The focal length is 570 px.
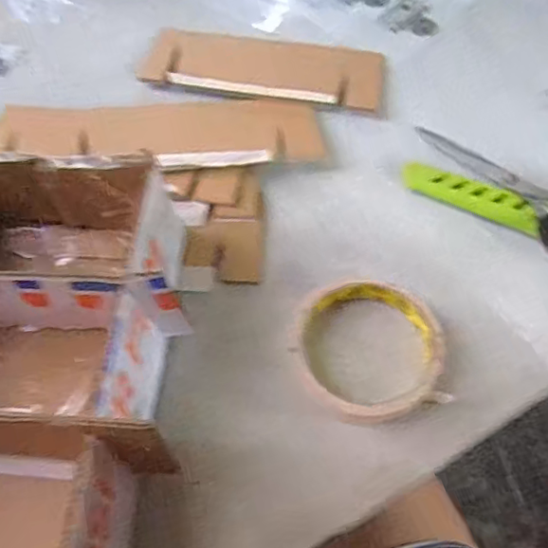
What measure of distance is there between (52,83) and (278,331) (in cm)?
31.6

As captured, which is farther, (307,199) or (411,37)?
(411,37)

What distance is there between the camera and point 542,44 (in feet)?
1.630

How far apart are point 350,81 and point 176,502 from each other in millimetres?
351

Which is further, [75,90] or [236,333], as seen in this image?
[75,90]

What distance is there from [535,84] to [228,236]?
0.290 meters

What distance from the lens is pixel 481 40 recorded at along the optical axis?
50.4 centimetres

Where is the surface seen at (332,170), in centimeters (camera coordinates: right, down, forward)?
(4.5, -8.0, 43.5)

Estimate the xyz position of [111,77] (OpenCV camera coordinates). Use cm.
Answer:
(-14.7, -17.8, 51.2)

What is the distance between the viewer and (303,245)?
0.406 metres

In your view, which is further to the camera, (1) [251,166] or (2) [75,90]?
(2) [75,90]

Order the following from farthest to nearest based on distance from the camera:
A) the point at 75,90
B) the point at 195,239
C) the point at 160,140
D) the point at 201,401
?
1. the point at 75,90
2. the point at 160,140
3. the point at 195,239
4. the point at 201,401

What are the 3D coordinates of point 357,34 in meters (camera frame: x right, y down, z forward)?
(0.076, -0.217, 0.513)

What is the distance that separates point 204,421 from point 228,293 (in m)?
0.087

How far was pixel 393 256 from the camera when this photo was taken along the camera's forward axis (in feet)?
1.313

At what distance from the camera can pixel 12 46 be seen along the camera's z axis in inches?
20.07

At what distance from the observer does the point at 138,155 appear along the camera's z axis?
33.2 centimetres

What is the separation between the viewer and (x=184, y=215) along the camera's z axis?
0.400 meters

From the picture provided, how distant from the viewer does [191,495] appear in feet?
1.038

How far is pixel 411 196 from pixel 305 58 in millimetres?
160

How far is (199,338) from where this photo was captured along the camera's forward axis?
36.1 centimetres

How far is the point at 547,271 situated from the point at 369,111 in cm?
18.9

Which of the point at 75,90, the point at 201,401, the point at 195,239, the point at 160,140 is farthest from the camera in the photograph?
the point at 75,90
